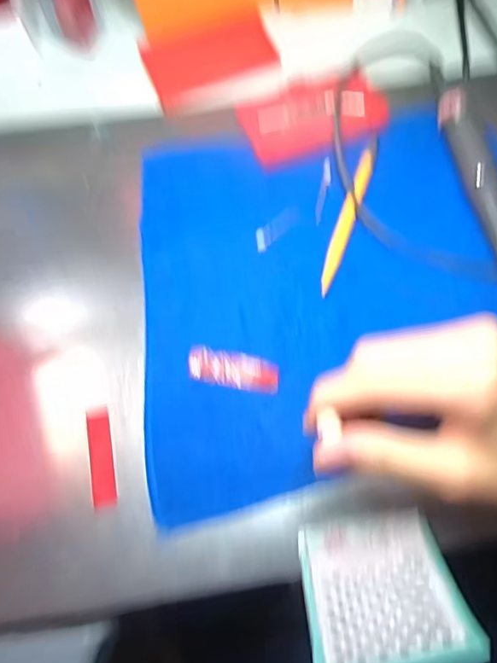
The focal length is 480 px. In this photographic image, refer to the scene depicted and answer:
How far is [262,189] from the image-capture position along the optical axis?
365mm

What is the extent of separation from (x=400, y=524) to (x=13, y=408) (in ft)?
1.093

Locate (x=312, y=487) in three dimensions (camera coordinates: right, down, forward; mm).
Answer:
(40, 95, 283)

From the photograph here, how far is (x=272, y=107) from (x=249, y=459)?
275 millimetres

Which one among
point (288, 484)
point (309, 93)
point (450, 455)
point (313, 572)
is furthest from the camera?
point (309, 93)

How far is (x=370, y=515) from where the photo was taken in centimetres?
26.7

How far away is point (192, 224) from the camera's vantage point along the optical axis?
359mm

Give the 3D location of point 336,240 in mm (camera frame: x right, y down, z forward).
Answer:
(64, -63, 332)

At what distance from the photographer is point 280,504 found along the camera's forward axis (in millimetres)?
282

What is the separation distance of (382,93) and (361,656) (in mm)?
389

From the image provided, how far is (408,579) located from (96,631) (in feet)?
0.596

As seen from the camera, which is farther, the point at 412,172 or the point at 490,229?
the point at 412,172

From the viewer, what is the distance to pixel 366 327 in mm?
316

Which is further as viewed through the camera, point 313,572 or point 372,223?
point 372,223

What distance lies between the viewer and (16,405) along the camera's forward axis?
17.19 inches

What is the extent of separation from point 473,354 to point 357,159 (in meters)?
0.216

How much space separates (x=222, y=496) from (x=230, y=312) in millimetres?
120

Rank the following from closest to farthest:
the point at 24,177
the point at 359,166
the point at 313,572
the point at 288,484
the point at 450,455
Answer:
1. the point at 450,455
2. the point at 313,572
3. the point at 288,484
4. the point at 359,166
5. the point at 24,177

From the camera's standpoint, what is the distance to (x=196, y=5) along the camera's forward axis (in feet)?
1.420

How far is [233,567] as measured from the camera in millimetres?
274

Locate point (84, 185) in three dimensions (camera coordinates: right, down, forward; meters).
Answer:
(-0.185, -0.168, 0.596)

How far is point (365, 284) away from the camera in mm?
325

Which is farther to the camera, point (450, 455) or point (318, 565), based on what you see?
point (318, 565)
